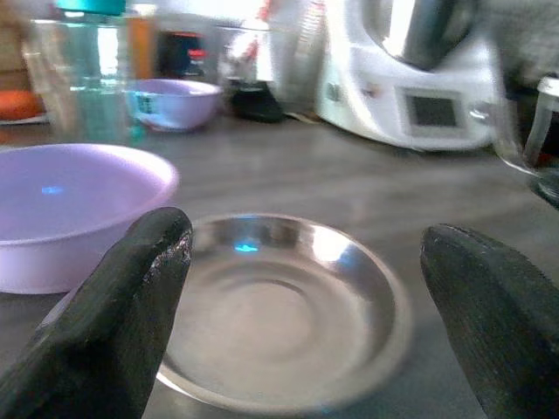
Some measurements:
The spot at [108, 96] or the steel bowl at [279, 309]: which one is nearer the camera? The steel bowl at [279, 309]
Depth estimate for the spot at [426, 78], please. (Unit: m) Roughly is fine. Around 0.57 meters
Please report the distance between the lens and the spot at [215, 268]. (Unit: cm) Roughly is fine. Around 24 centimeters
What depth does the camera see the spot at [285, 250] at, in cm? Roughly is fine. Around 26 centimeters
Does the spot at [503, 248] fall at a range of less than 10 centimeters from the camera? Yes
